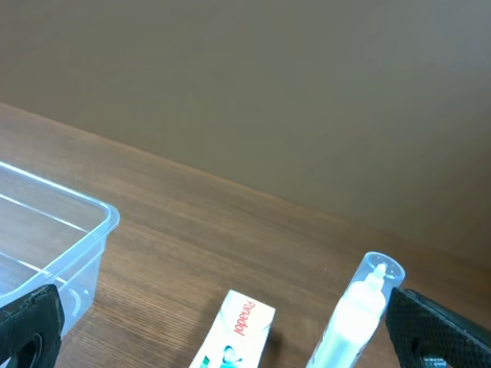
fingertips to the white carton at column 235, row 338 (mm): 223
